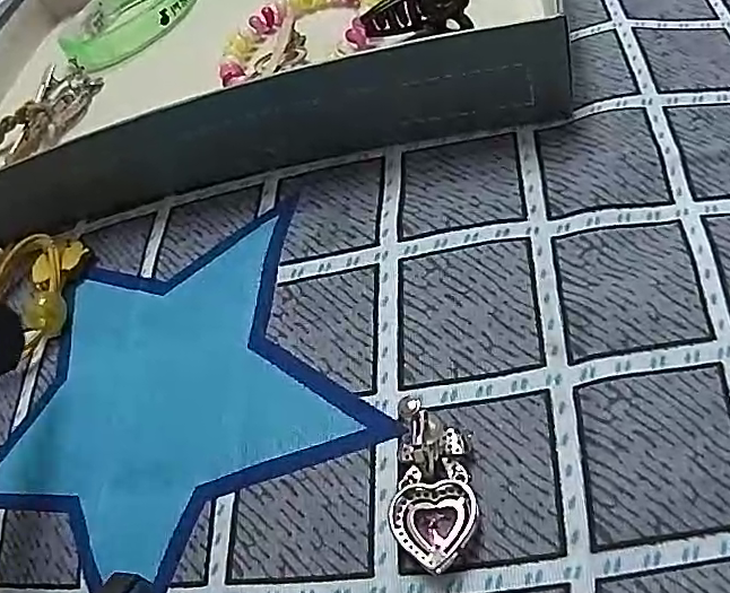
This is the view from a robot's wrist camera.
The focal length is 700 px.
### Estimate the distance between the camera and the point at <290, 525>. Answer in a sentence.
The distance between the camera and the point at <290, 525> comes out to 14.5 cm.

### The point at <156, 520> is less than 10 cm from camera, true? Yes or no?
No

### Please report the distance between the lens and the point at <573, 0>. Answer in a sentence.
The distance between the lens and the point at <573, 0> is 22.8 cm.

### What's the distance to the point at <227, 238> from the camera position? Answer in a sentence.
From the look of it, the point at <227, 238> is 20.5 cm from the camera.

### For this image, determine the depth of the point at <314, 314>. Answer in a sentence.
Along the camera's viewing axis, the point at <314, 314> is 17.8 cm out.

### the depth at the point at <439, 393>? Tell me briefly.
The point at <439, 393> sits 15.3 cm from the camera.

